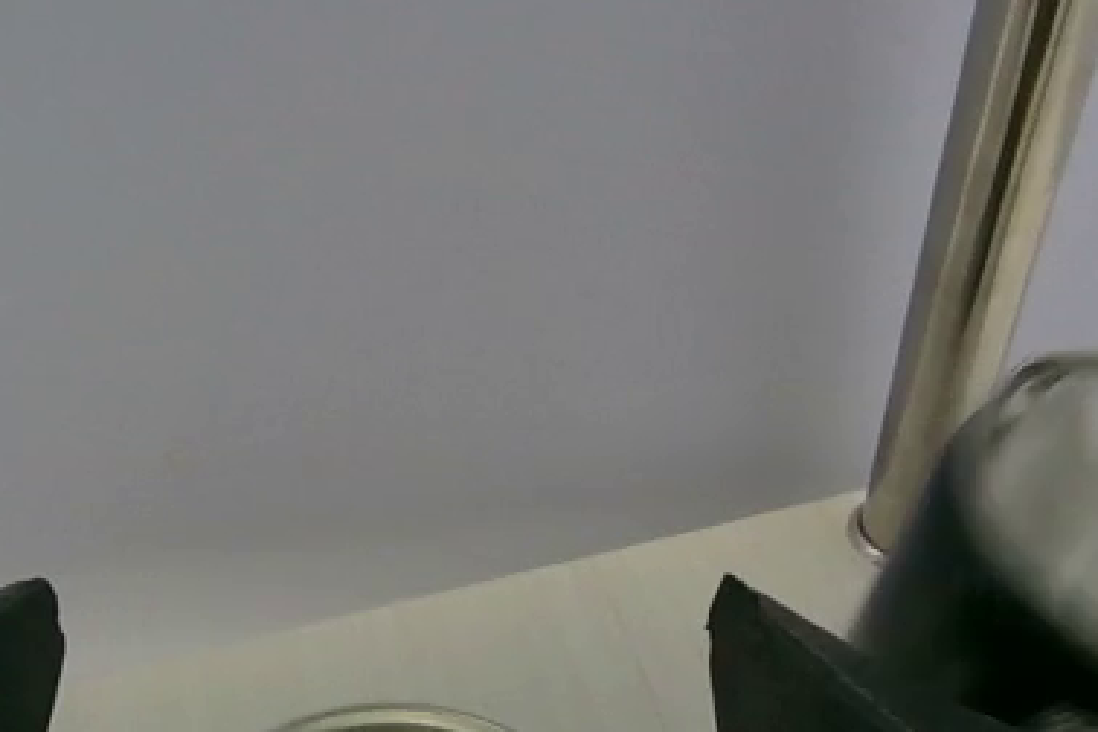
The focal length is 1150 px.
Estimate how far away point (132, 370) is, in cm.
29.3
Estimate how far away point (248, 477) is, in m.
0.321
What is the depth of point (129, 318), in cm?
28.4
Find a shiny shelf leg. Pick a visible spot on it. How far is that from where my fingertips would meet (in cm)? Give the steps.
Where the fingertips would meet: at (377, 616), depth ≈ 14.9 cm
Shiny shelf leg: at (991, 161), depth ≈ 23.0 cm
Forward = object depth - fingertip depth = 23.0 - 14.9 = 8.1 cm
Right of the fingertips ≈ 12.1 cm
Down from the fingertips ≈ -8.2 cm
Straight-line distance = √(forward² + right² + down²) = √(8.1² + 12.1² + (-8.2)²) = 16.7 cm
